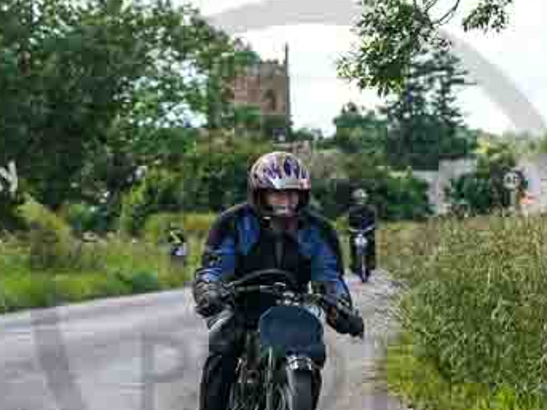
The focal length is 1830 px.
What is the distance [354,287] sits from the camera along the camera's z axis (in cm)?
3675

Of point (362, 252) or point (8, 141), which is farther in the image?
point (8, 141)

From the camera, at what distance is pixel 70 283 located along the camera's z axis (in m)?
41.0

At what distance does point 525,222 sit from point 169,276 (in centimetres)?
3283

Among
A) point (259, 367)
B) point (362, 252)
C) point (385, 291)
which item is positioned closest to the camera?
point (259, 367)

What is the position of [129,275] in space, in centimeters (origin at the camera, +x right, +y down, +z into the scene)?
(-359, 176, 4577)

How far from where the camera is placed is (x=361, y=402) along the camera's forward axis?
57.8ft

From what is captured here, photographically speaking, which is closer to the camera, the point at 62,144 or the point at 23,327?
the point at 23,327

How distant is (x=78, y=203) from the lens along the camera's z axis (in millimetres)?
76360

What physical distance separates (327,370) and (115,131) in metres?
58.6

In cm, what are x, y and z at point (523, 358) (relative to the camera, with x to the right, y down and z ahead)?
(209, 128, 1522)

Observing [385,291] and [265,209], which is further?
[385,291]

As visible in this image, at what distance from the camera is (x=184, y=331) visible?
29231 millimetres

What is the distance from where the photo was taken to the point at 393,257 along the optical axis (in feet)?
67.0

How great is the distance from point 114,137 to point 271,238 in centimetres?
6833

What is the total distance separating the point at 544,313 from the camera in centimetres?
1497

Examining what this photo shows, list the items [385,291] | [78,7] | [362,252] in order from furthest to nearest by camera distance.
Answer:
1. [78,7]
2. [362,252]
3. [385,291]

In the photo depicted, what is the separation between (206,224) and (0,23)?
10.5 metres

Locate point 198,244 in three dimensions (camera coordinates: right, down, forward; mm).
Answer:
(-2374, 1265, 57991)

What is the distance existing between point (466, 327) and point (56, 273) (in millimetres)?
27374

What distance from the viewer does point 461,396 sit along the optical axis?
1607cm

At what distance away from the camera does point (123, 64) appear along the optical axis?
2635 inches

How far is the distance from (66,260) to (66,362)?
67.8 feet
